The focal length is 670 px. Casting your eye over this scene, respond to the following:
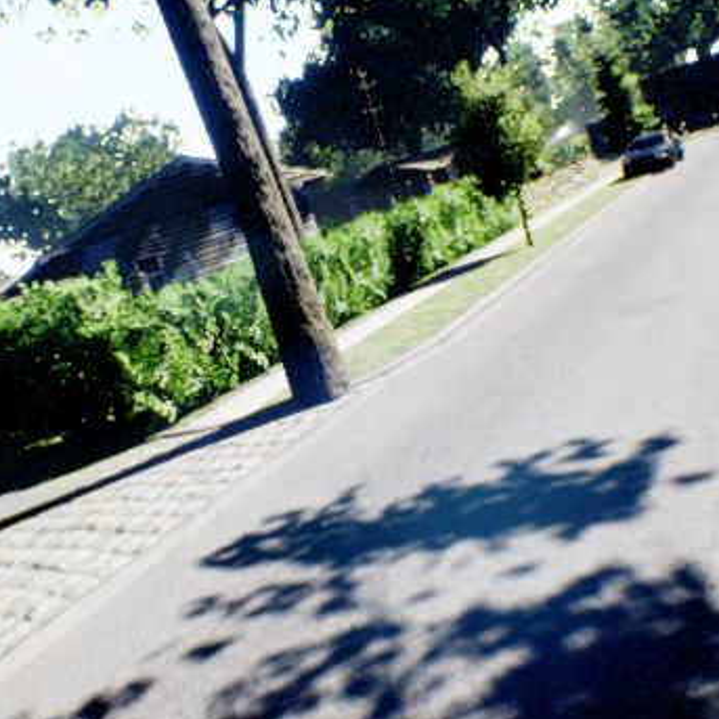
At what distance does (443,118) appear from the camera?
252 feet

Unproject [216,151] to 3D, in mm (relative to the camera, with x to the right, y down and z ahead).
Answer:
(-2038, -2928, 9142)

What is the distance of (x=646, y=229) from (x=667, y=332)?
28.7 ft

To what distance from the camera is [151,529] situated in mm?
6870

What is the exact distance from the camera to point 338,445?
303 inches

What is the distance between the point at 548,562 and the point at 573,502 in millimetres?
765

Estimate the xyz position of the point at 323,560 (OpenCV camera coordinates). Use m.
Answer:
(-0.30, 1.53, 5.21)

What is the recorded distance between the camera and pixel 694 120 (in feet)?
181

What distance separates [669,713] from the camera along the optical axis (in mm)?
3104

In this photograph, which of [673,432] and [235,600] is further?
[673,432]

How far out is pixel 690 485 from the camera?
4824 millimetres

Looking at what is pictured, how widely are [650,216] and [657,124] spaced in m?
44.6

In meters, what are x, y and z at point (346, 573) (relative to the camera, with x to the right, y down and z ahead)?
(-0.12, 1.54, 4.94)

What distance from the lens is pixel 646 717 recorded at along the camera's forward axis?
3.11 meters

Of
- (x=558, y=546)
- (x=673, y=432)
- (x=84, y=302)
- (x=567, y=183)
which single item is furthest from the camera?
(x=567, y=183)

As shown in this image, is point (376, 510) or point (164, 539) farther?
point (164, 539)

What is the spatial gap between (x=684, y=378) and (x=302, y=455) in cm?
391

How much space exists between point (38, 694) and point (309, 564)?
6.84 feet

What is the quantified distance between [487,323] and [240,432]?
4725 mm

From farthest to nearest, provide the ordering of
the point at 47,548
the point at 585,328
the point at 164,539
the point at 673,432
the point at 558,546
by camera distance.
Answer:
the point at 585,328
the point at 47,548
the point at 164,539
the point at 673,432
the point at 558,546

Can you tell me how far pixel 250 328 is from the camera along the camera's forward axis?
1310 cm

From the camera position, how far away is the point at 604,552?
14.3ft

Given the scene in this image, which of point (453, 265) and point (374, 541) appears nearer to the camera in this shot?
point (374, 541)
